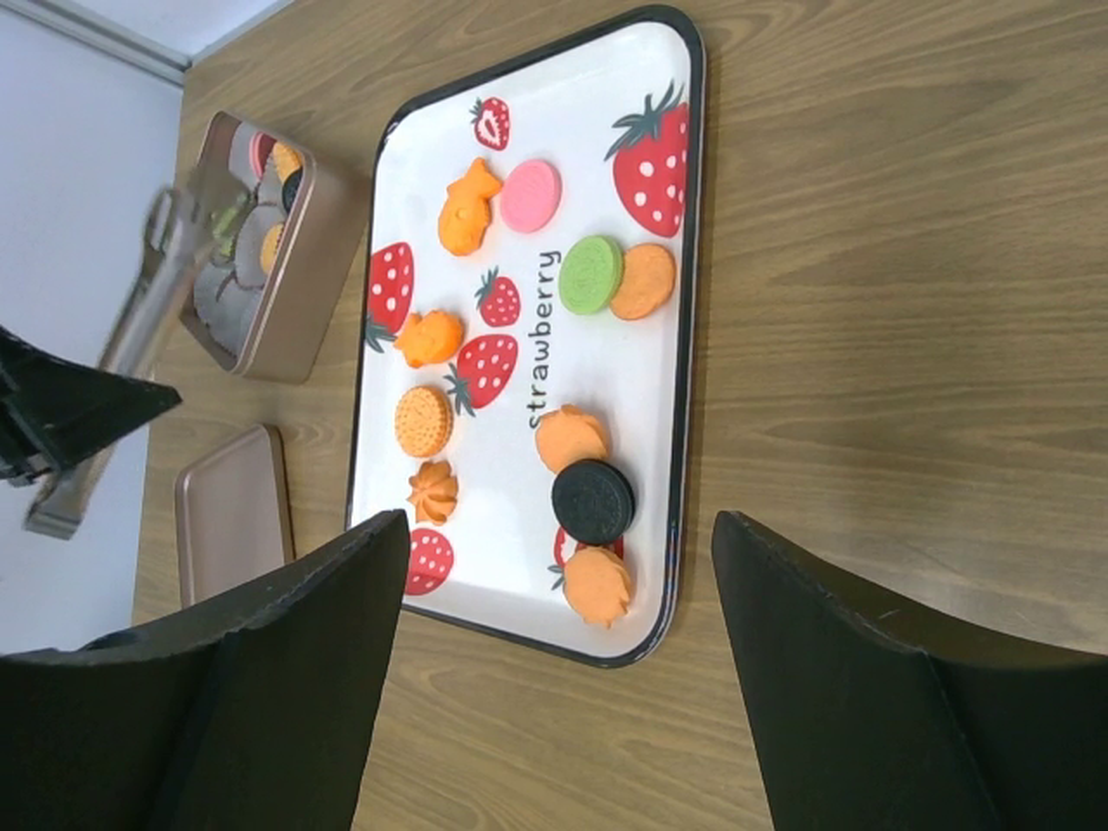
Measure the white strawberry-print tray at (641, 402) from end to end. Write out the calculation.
Actual size ≈ 36.1 cm
Edges: (509, 637), (541, 48)
Size in pixels = √((541 − 509)² + (637 − 48)²) = 590 px
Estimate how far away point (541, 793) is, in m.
0.388
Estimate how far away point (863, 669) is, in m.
0.077
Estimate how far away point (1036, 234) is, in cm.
26.4
